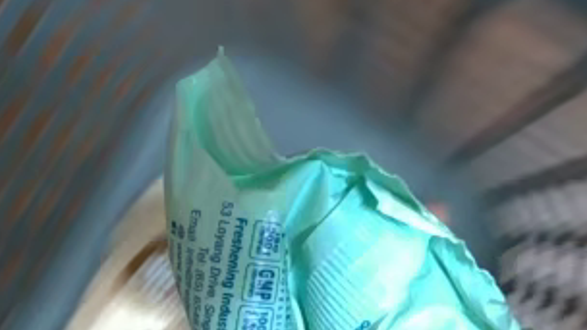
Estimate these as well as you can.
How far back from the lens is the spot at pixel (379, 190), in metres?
0.078 metres

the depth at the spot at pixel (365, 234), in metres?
0.076 metres

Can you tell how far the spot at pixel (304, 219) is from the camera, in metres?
0.076 metres

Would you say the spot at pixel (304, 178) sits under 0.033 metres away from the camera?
No

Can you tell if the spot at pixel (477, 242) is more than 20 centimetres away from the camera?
Yes

